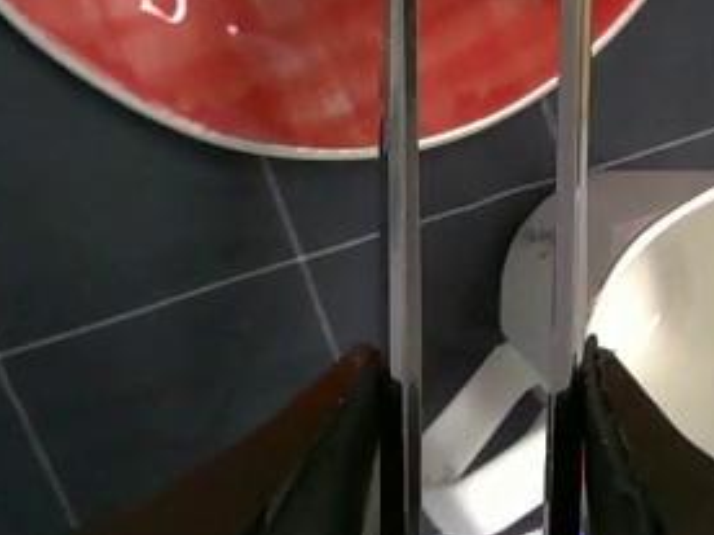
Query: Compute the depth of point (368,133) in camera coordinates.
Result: It's roughly 28.2 cm from the lens.
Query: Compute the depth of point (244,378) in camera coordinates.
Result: It's roughly 30.7 cm from the lens.
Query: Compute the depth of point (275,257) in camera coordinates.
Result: It's roughly 30.3 cm from the lens.
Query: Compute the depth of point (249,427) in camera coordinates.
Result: It's roughly 31.0 cm from the lens.
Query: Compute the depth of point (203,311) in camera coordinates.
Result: It's roughly 30.4 cm from the lens.
